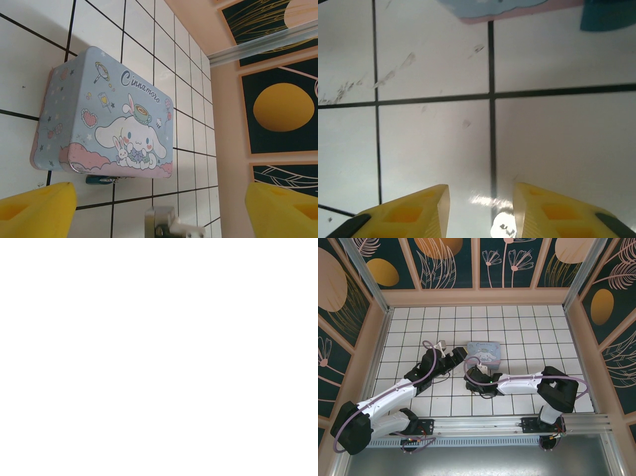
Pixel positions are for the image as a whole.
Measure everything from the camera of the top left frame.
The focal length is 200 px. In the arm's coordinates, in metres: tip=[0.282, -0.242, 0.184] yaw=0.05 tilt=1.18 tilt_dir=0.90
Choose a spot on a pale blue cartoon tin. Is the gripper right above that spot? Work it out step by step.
Pale blue cartoon tin: at (109, 114)
Going straight down, the gripper lands at: (4, 186)
Error right in the image ≈ 0.052 m
Error up in the image ≈ 0.073 m
Image right, in the arm's axes = (cos(yaw), sin(yaw)) = (cos(0.05), sin(0.05)) = (0.999, 0.050)
Image up, in the arm's axes = (-sin(yaw), cos(yaw)) = (-0.050, 0.999)
Move = error right × image right + error up × image up = 0.052 × (0.999, 0.050) + 0.073 × (-0.050, 0.999) = (0.048, 0.076) m
Goal = tip + move = (0.282, -0.242) + (0.048, 0.076) = (0.330, -0.166) m
Length of the move = √(0.048² + 0.076²) = 0.090 m
Lined up (within 0.02 m)? 0.090 ≥ 0.02, so no
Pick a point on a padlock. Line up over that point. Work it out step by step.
Padlock: at (102, 179)
Going straight down, the gripper lands at: (4, 186)
Error right in the image ≈ 0.091 m
Error up in the image ≈ 0.007 m
Image right, in the arm's axes = (cos(yaw), sin(yaw)) = (cos(0.05), sin(0.05)) = (0.999, 0.050)
Image up, in the arm's axes = (-sin(yaw), cos(yaw)) = (-0.050, 0.999)
Move = error right × image right + error up × image up = 0.091 × (0.999, 0.050) + 0.007 × (-0.050, 0.999) = (0.091, 0.012) m
Goal = tip + move = (0.282, -0.242) + (0.091, 0.012) = (0.373, -0.230) m
Length of the move = √(0.091² + 0.012²) = 0.092 m
Lined up before the move (within 0.02 m)? 0.092 ≥ 0.02, so no
